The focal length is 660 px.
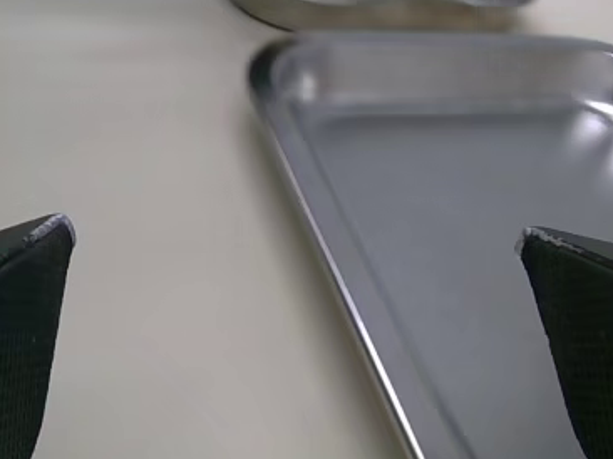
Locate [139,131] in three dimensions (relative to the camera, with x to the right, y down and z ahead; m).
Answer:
(-0.062, -0.036, 0.236)

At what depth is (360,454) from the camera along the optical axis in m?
0.158

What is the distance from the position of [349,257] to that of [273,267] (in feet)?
0.091

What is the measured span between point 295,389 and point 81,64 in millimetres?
171

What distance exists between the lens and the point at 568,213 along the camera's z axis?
0.830ft

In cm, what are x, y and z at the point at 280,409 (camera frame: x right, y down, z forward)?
(-0.7, 4.4, 16.2)

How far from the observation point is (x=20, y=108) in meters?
0.233

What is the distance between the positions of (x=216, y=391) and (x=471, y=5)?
25.1 cm

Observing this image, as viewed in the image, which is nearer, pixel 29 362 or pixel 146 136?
pixel 29 362

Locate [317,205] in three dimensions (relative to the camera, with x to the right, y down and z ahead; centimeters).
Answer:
(0.3, -0.7, 19.3)

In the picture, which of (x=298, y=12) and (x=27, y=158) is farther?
(x=298, y=12)

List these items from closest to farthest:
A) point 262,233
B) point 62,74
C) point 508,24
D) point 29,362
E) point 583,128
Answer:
1. point 29,362
2. point 262,233
3. point 62,74
4. point 583,128
5. point 508,24

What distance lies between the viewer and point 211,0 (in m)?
0.332

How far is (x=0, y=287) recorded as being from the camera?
70 mm

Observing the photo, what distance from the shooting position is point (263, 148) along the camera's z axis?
0.793ft

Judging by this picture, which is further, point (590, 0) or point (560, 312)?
point (590, 0)

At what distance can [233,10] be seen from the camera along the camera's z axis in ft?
1.076

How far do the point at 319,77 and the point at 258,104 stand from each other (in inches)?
1.93

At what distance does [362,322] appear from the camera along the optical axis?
6.42 inches

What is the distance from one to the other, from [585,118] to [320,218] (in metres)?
0.181

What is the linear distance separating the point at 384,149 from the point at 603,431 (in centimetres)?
18.3

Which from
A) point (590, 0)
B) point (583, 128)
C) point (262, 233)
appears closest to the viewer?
point (262, 233)

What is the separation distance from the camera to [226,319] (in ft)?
0.586
